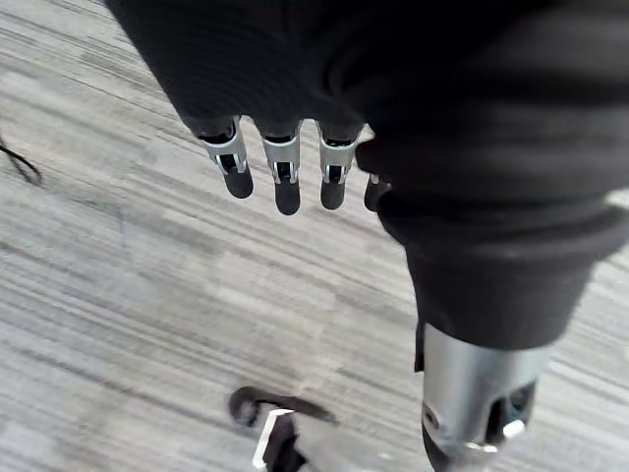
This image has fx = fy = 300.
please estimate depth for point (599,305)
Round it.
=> Around 68 cm.
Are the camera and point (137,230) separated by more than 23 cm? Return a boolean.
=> true
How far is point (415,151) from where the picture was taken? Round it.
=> Roughly 6 cm.
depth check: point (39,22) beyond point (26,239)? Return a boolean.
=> true
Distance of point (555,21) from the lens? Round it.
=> About 4 cm.
